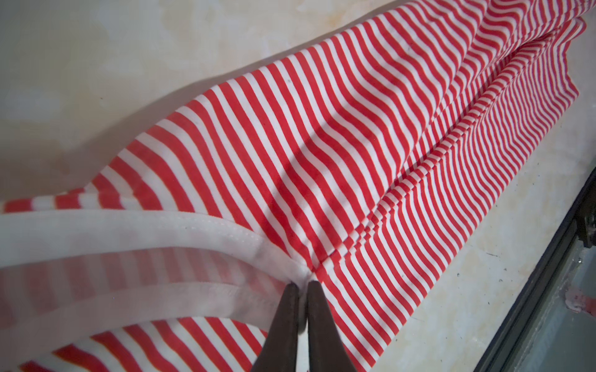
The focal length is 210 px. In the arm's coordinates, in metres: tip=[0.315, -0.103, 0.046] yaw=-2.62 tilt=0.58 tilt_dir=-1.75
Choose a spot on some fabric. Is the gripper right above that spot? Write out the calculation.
Fabric: pixel (334, 169)
Spot straight below the gripper: (299, 298)
Error right in the picture ~ 0.030 m
Error up in the picture ~ 0.056 m
Picture right, in the arm's axes = (cos(yaw), sin(yaw)) = (cos(-2.62), sin(-2.62)) = (-0.867, -0.498)
Picture up, in the arm's axes = (-sin(yaw), cos(yaw)) = (0.498, -0.867)
Move = error right * picture right + error up * picture up = 0.030 * (-0.867, -0.498) + 0.056 * (0.498, -0.867) = (0.002, -0.063) m
Target = tip + move = (0.315, -0.103) + (0.002, -0.063) = (0.317, -0.166) m
Length of the move = sqrt(0.002**2 + (-0.063)**2) = 0.063 m
Lined up (within 0.02 m)? 0.063 >= 0.02, so no
